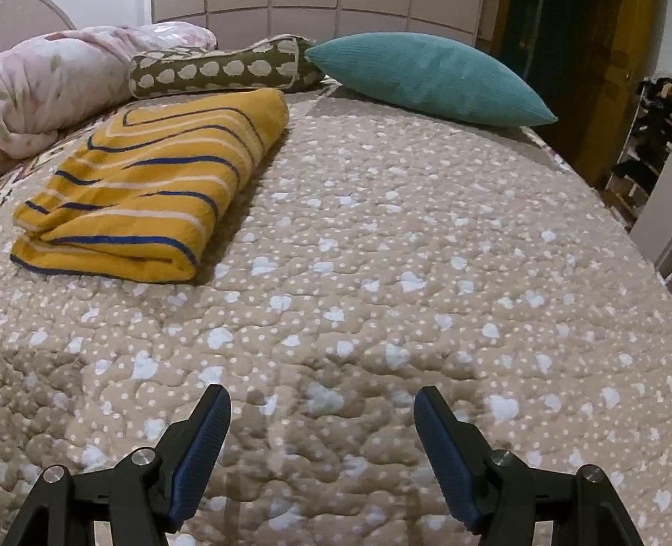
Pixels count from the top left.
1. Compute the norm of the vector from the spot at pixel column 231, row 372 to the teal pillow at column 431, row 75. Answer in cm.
About 52.8 centimetres apart.
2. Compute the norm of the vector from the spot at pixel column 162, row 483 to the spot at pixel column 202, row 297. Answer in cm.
About 14.0 centimetres apart.
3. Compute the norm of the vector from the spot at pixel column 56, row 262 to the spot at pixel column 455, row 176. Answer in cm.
About 39.3 centimetres apart.
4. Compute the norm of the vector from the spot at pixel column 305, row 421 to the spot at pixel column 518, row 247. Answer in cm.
About 22.8 centimetres apart.
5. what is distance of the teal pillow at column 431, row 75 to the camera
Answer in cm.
Close to 46.3 centimetres.
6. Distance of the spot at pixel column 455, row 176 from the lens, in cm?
Looks like 34.7 centimetres.
